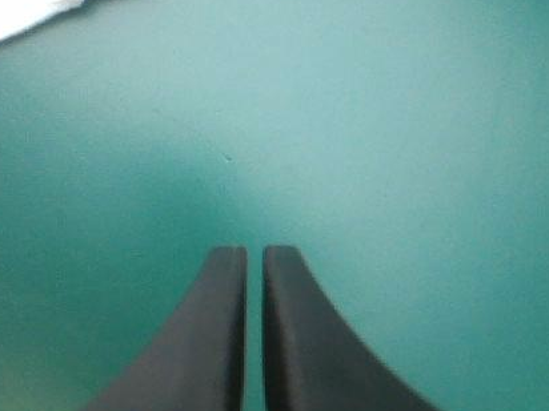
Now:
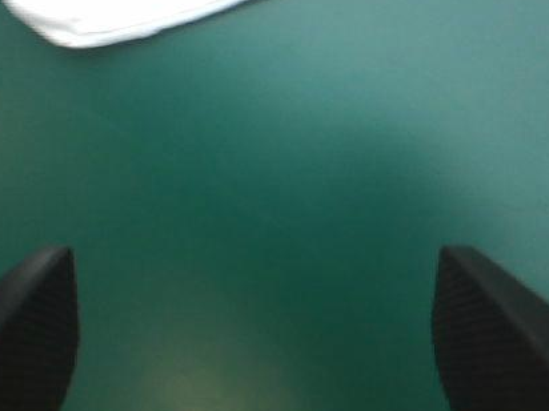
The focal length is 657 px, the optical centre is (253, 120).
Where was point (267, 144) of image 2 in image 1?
[9, 214]
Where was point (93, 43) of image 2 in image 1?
out of view
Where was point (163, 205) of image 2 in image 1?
out of view
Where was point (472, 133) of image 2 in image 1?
[241, 185]
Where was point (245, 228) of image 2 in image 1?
out of view
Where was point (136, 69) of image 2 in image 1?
out of view
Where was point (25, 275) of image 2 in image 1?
on the gripper
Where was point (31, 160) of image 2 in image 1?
out of view
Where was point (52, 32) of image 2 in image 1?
out of view
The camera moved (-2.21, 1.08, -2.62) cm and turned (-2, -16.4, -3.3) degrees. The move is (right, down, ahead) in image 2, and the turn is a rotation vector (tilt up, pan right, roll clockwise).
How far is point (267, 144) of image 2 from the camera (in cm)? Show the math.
In image 1: (9, 214)
Lens distortion: small
Corrected for the turn = (9, 214) rotated by (2, 16.4, 3.3) degrees = (204, 178)
Shift in x = 204 - 267 = -63 px
Pixels from centre = 204 - 253 = -49 px
Depth = (focal length · move right - pixels from centre · move ahead) / shift = (657 · (-2.21) - (-49) · (-2.62)) / (-63) = (-1451.97 - 128.38) / (-63) = -1580.35 / (-63) = 25.1 cm
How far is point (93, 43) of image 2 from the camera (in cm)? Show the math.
In image 1: out of view, so can't triangulate
Estimated depth ≈ 27.5 cm
